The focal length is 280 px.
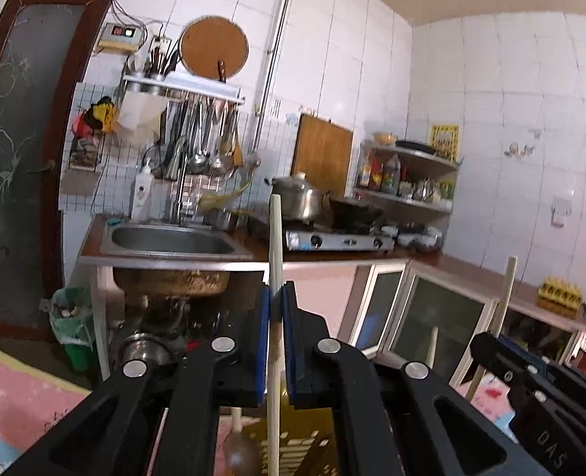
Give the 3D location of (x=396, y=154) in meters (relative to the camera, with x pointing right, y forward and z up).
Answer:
(0.728, 1.820, 0.572)

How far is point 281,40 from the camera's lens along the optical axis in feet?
4.39

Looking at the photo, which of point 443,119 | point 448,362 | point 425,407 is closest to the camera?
point 425,407

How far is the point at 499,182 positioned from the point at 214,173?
5.877 ft

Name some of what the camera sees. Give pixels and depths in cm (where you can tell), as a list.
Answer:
- sink counter (170, 246)
- yellow slotted utensil holder (312, 466)
- long pale wooden stick (275, 241): 14.2 cm

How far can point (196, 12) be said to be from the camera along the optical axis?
3.396 feet

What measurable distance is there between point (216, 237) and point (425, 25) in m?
2.55

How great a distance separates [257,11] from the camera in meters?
1.20

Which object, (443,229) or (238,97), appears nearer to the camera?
(238,97)

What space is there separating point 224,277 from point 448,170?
1.72 meters

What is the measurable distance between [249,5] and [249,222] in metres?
1.22

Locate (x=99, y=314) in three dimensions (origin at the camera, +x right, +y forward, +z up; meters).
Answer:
(-0.590, 0.703, -0.248)

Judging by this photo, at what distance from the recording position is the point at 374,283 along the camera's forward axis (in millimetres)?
1378

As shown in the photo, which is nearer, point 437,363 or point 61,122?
point 61,122

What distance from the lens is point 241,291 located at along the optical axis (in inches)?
42.97

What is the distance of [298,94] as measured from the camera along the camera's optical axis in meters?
1.50

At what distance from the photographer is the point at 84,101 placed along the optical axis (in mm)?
898

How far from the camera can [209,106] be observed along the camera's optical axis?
1203 millimetres
